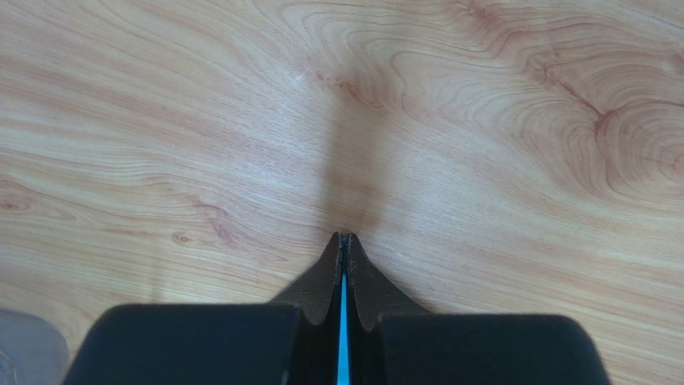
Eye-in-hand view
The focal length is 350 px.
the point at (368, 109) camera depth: 5 inches
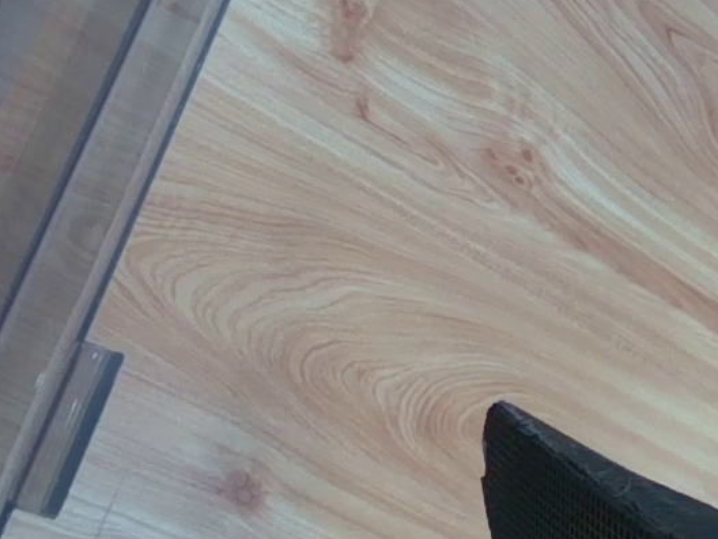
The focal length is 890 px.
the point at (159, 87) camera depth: 11 inches
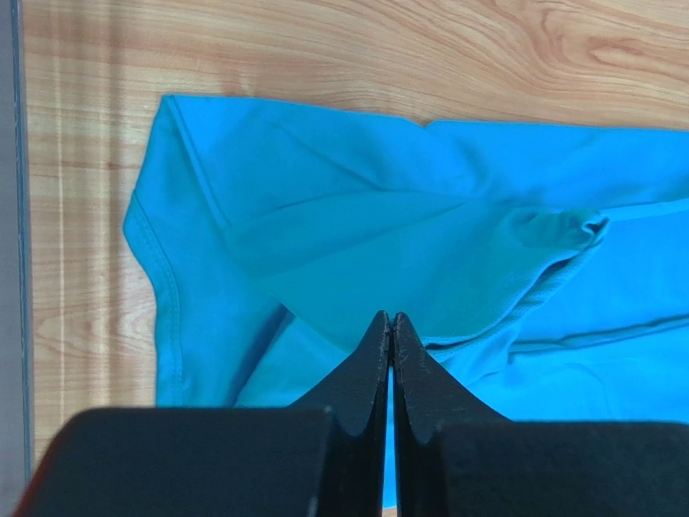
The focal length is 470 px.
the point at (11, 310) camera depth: 9 inches
